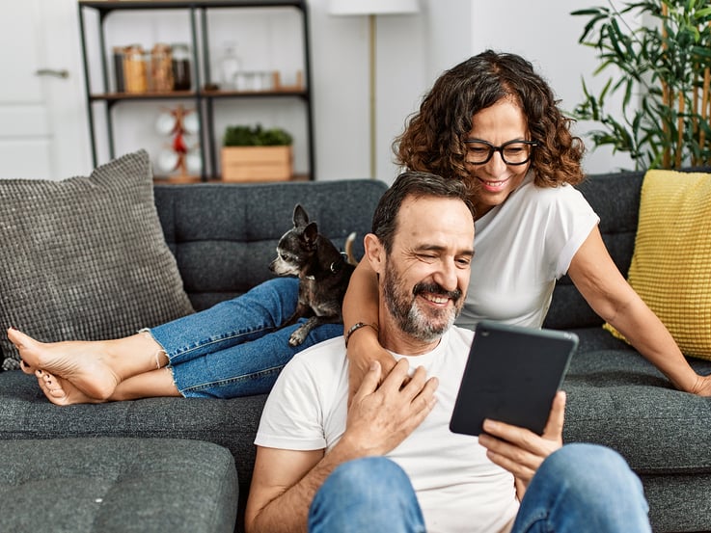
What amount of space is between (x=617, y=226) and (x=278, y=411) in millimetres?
1376

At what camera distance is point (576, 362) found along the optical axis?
205 cm

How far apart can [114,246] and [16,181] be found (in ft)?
1.01

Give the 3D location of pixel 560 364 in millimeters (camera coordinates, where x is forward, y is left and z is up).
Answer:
(1111, -293, -141)

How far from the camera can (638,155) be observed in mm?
2731

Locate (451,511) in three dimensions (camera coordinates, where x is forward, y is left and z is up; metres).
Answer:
(1.32, -0.16, -0.42)

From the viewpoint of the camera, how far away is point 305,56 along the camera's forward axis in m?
4.30

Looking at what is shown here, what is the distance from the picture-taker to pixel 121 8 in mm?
4278

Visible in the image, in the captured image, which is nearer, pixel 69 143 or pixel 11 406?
pixel 11 406

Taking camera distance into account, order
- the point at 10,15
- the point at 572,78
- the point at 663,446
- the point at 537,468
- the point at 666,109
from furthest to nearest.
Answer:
the point at 10,15
the point at 572,78
the point at 666,109
the point at 663,446
the point at 537,468

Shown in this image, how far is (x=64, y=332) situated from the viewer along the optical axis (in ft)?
6.70

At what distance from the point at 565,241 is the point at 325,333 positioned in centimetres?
63

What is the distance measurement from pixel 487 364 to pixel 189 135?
366 centimetres

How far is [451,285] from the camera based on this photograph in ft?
4.51

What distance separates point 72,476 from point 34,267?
0.83m

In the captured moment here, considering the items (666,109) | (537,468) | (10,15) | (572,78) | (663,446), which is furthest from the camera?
(10,15)

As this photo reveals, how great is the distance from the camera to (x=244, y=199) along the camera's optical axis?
240 cm

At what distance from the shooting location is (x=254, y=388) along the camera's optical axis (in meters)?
1.84

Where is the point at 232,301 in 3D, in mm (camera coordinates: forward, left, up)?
(2042, 321, -90)

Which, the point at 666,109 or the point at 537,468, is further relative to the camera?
the point at 666,109

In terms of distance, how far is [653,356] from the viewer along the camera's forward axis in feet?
5.66

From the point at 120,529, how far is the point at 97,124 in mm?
3740

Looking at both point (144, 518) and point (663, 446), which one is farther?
point (663, 446)
